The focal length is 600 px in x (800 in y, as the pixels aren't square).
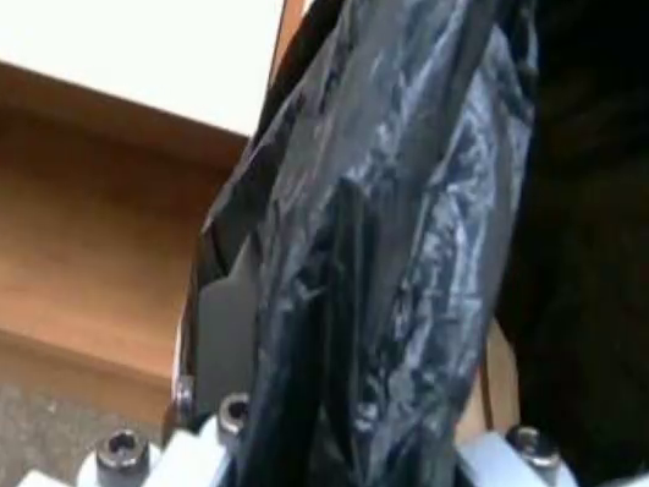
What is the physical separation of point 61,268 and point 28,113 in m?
0.233

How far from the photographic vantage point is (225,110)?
1.348 feet

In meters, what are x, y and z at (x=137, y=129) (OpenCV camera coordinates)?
(-0.241, -0.111, 0.749)

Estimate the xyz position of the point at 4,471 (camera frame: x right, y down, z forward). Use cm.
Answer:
(-28.4, 15.3, 48.9)

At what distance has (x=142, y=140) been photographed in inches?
29.55

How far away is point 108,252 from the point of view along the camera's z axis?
1.990ft

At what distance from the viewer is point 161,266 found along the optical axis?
622 mm

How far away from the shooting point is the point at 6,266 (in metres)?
0.552

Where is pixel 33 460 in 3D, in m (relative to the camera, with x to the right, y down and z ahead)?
(-0.263, 0.148, 0.504)

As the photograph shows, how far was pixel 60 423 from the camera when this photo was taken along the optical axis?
53.6cm

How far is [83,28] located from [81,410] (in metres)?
0.300

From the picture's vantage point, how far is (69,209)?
24.87 inches

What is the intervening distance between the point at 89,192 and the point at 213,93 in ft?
1.058

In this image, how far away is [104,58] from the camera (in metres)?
0.387

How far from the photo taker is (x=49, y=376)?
53.7cm
